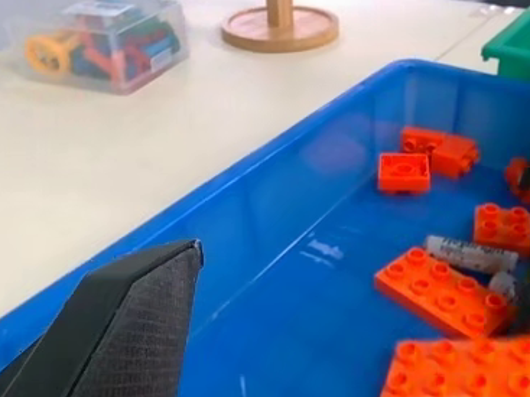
In this image, the depth of the orange brick at (418, 282) is roughly 10 inches.
